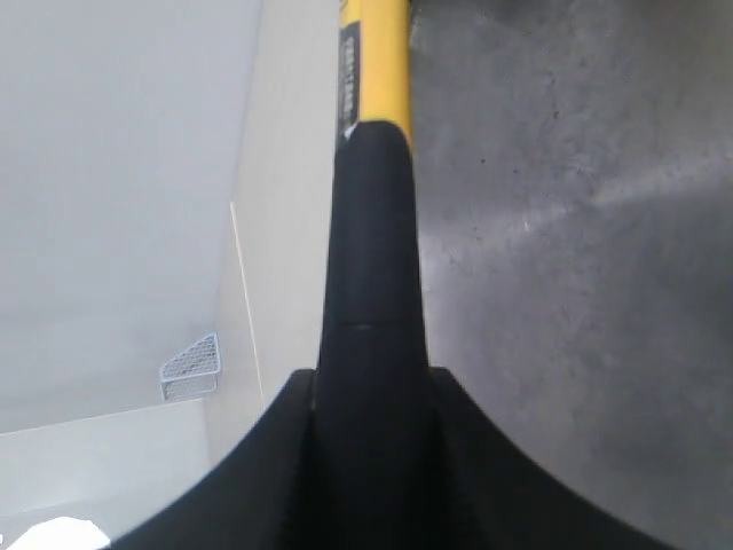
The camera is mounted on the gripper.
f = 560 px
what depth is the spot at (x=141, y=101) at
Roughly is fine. 57 centimeters
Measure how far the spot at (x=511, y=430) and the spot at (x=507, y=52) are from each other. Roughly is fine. 12 centimeters
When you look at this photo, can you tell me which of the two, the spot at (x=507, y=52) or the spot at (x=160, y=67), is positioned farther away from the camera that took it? the spot at (x=160, y=67)
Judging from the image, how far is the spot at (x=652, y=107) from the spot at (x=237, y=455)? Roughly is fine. 12 centimeters
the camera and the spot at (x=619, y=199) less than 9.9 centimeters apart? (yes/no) no
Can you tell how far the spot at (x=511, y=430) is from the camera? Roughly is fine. 19 centimeters
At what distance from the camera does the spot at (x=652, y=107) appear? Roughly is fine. 13 centimeters
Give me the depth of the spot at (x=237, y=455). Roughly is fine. 8 centimeters
